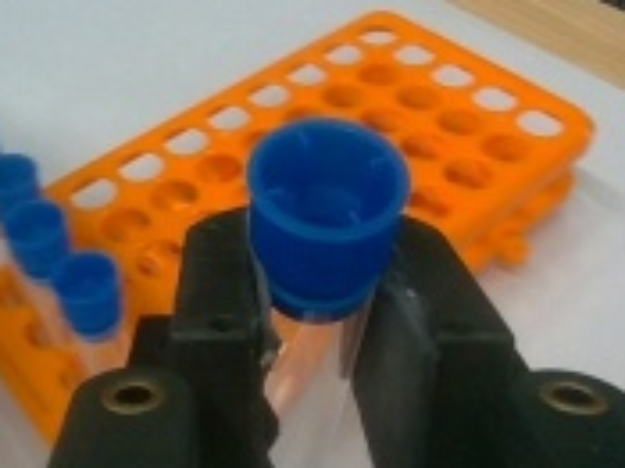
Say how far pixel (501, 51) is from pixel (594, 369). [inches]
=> 8.1 inches
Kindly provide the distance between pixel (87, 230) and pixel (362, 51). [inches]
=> 6.1 inches
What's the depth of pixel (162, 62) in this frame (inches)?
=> 17.1 inches
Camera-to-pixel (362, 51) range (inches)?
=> 14.1 inches
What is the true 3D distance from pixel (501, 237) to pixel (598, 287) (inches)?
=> 1.8 inches
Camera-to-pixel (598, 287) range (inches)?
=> 12.9 inches
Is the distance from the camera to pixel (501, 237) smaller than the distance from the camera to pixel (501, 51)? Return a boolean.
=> true
